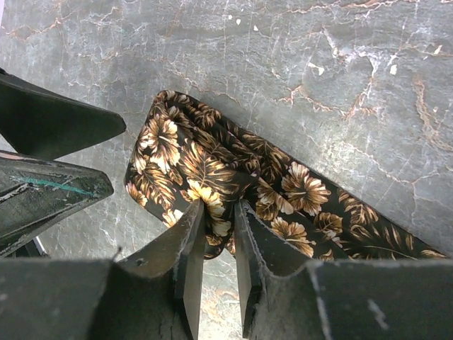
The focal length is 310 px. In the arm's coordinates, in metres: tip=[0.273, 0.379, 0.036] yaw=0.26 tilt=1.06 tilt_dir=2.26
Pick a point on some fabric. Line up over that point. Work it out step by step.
Fabric: pixel (200, 159)
Where the gripper would land: (250, 201)
Gap right in the image ~ 0.003 m
Gap up in the image ~ 0.021 m
Image right, in the arm's axes = (cos(yaw), sin(yaw)) = (cos(0.26), sin(0.26)) = (0.966, 0.257)
Image up, in the arm's axes = (-sin(yaw), cos(yaw)) = (-0.257, 0.966)
Move = gap right * image right + gap up * image up = 0.003 * (0.966, 0.257) + 0.021 * (-0.257, 0.966) = (-0.002, 0.021) m
Goal = tip + move = (0.273, 0.379) + (-0.002, 0.021) = (0.271, 0.400) m
Length of the move = sqrt((-0.002)**2 + 0.021**2) = 0.021 m
Lined up before the move (within 0.02 m)? 0.021 >= 0.02, so no
